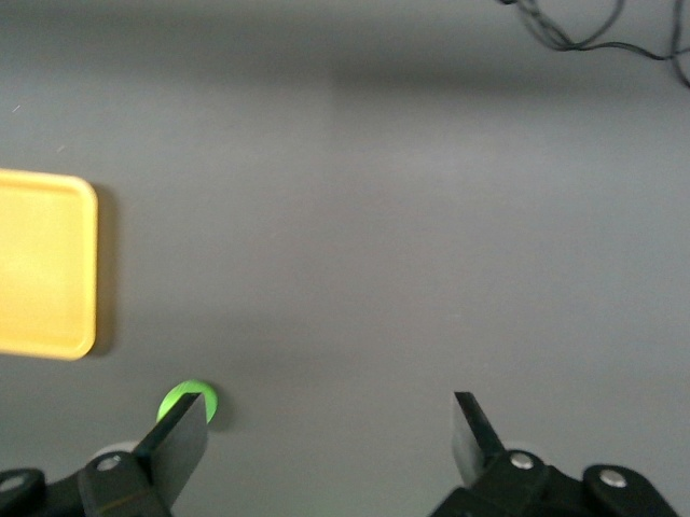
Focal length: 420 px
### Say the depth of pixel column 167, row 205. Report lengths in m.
0.604 m

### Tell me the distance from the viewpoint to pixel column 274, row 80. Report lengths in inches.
22.6 in

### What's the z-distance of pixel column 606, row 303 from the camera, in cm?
59.5 cm

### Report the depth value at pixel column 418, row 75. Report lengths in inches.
22.3 in

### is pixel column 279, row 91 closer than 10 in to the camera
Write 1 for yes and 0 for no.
0

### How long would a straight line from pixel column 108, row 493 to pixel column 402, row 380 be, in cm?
56.0 cm

